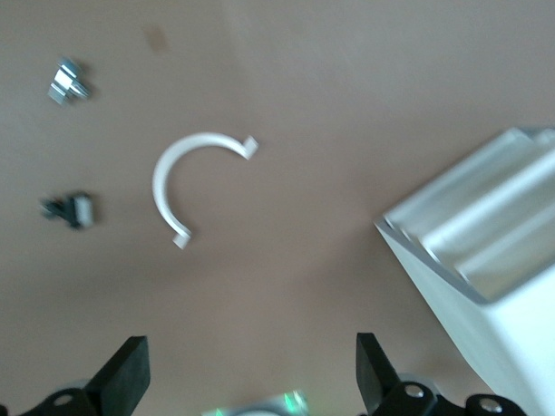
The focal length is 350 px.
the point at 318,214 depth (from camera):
57 centimetres
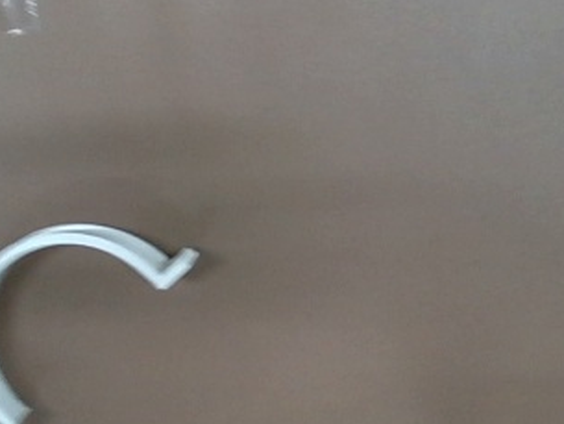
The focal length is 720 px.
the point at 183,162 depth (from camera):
46 centimetres
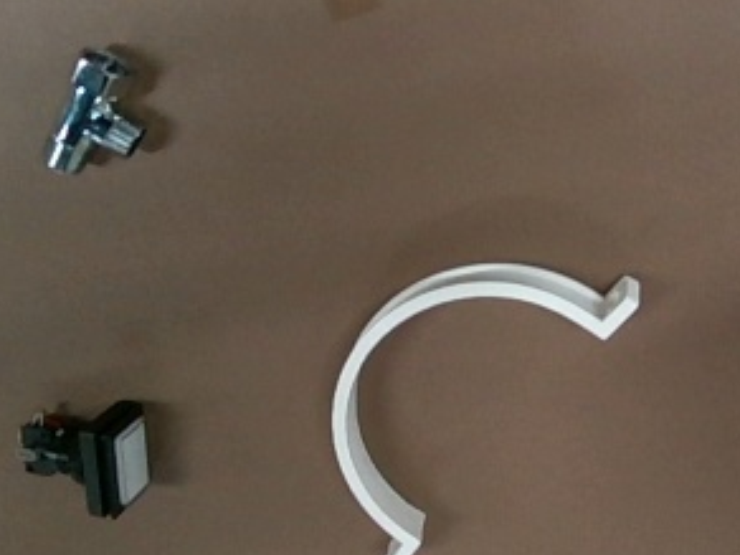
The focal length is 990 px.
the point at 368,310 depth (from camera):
49 centimetres
